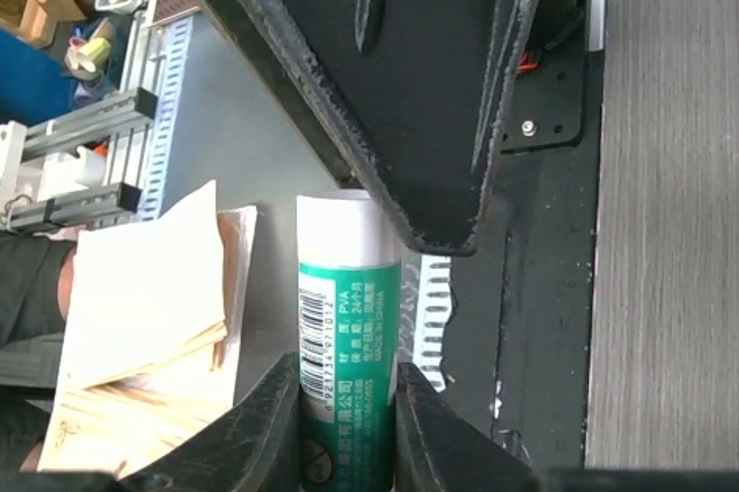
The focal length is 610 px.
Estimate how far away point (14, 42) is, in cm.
225.9
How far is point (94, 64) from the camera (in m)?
2.245
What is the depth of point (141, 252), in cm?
62.6
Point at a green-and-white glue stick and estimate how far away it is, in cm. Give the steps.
Pixel: (347, 378)
Edge pixels: (300, 375), (394, 375)
Apparent size = 394 − 300 = 94 px
True size ≈ 1.8 cm
Depth = focal length × true size / apparent size = 610 × 1.8 / 94 = 11.7 cm
